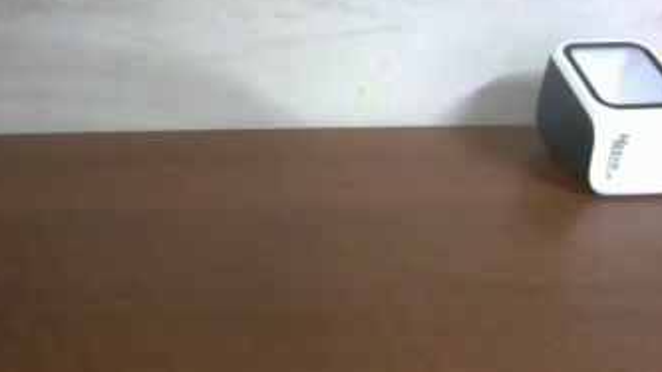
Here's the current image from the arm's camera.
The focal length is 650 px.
In camera coordinates, point (279,315) has a depth of 384mm.
In the real scene, point (460,215) and point (507,132) are separated by 178mm, point to point.
The depth of point (507,132) minus the depth of point (293,166) comes out to 92mm.
From where the picture was taken, point (460,215) is about 509mm away.
Point (293,166) lies at a distance from point (476,287) of about 201mm.
Point (414,58) has a depth from the camera of 633mm.
